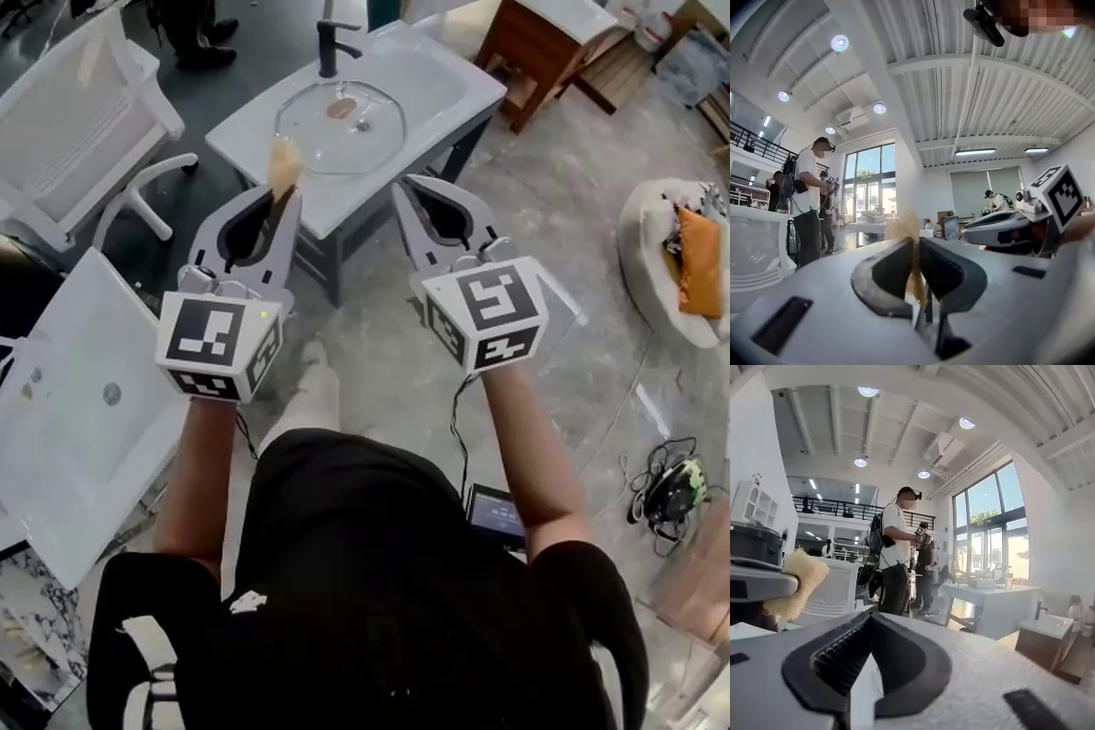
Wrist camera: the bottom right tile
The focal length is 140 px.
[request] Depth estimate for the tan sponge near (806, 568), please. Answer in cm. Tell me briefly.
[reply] In camera coordinates, the tan sponge near (806, 568) has a depth of 12.2 centimeters.
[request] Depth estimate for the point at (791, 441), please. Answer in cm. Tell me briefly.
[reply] In camera coordinates, the point at (791, 441) has a depth of 316.8 centimeters.
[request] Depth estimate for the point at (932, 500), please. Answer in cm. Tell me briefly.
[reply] In camera coordinates, the point at (932, 500) has a depth of 722.1 centimeters.
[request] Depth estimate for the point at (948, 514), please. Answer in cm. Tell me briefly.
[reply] In camera coordinates, the point at (948, 514) has a depth of 651.1 centimeters.
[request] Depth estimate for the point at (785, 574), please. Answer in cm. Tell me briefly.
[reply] In camera coordinates, the point at (785, 574) has a depth of 10.1 centimeters.
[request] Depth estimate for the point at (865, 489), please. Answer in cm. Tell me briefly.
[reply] In camera coordinates, the point at (865, 489) has a depth of 585.7 centimeters.
